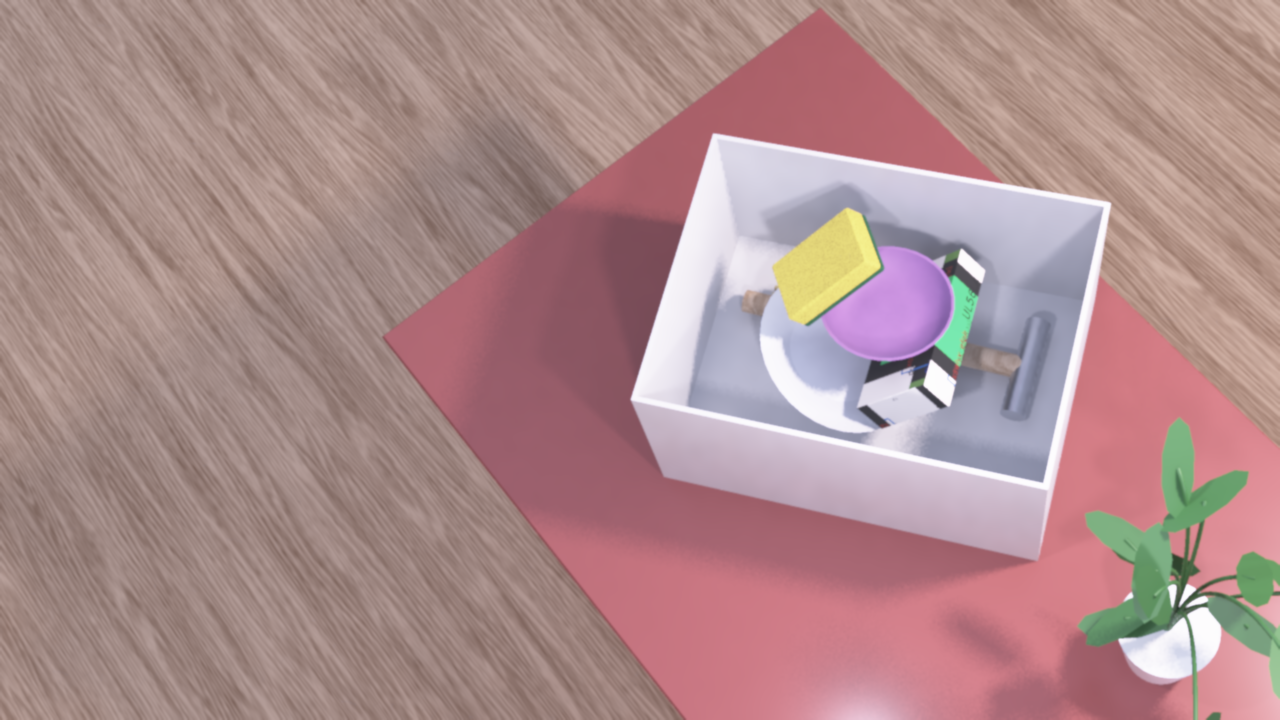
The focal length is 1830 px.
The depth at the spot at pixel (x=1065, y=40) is 2.9 m.
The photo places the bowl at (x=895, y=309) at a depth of 1.9 m.
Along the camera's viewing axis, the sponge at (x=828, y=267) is 1.8 m out.
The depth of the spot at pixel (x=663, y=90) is 3.0 m.
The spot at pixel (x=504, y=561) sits 2.7 m from the camera.
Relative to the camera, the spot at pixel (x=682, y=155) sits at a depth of 2.1 m.
